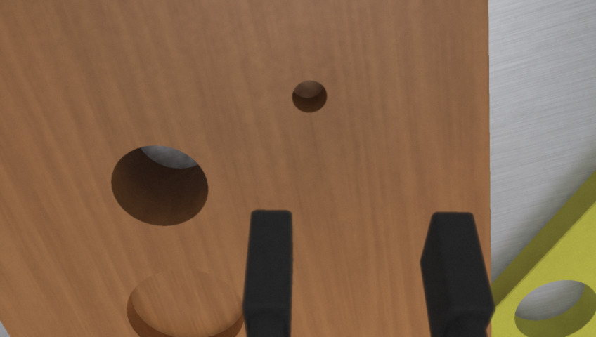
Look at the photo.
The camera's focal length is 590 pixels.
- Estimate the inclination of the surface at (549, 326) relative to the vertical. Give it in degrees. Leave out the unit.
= 0
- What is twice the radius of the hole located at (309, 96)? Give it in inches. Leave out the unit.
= 0.4
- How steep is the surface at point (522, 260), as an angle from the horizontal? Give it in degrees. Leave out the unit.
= 90
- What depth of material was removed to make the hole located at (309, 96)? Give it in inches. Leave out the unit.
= 0.4
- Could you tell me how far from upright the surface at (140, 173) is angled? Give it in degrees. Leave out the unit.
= 0
